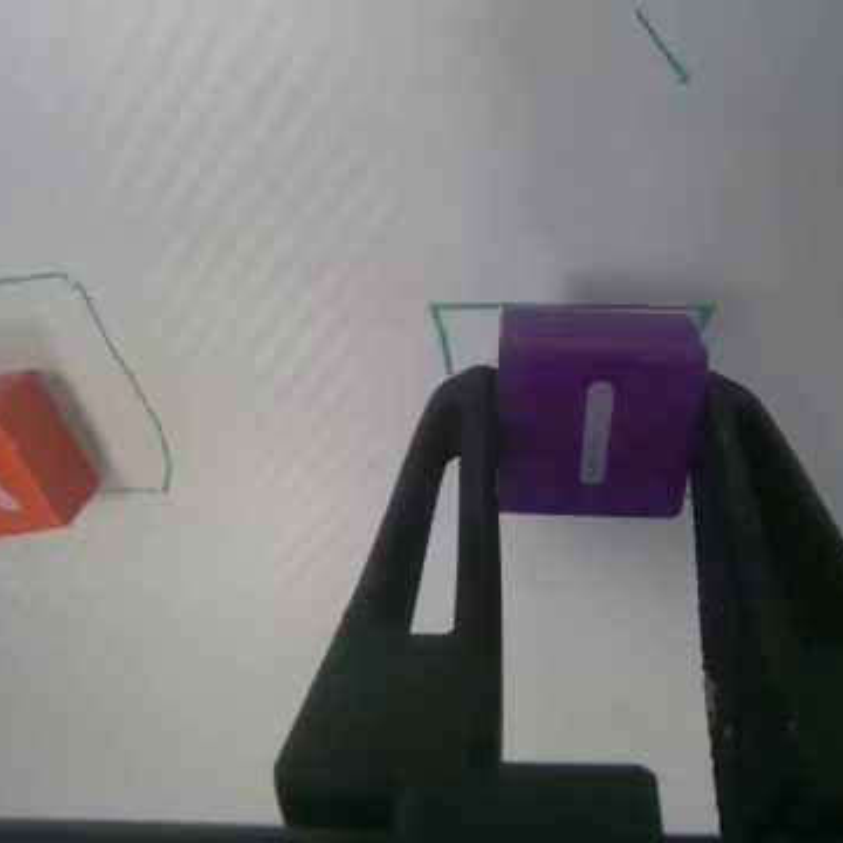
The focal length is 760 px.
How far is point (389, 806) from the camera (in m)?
0.064
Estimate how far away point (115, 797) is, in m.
0.224
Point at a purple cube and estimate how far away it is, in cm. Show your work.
Pixel: (600, 366)
Edge pixels: (597, 513), (604, 312)
Span in pixels = sqrt((604 - 597)^2 + (513 - 312)^2) = 201 px
Actual span: about 3.2 cm
Depth = focal length * actual span / span in pixels = 760 * 3.2 / 201 = 12.1 cm
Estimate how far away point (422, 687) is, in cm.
7.4
